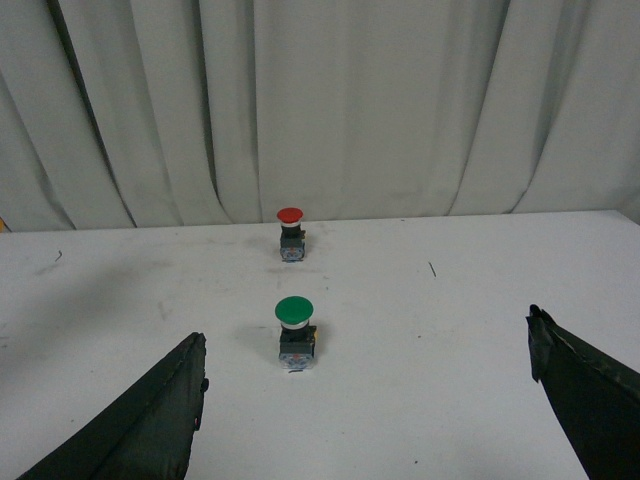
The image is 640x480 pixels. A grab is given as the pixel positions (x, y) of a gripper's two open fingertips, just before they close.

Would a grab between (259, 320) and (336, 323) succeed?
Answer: Yes

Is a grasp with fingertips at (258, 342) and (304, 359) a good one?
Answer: No

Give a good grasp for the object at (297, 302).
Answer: [[267, 331], [323, 326]]

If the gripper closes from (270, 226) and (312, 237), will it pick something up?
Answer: Yes

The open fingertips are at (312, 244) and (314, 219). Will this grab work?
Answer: No

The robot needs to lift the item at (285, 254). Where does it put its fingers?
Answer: [[272, 232], [310, 231]]

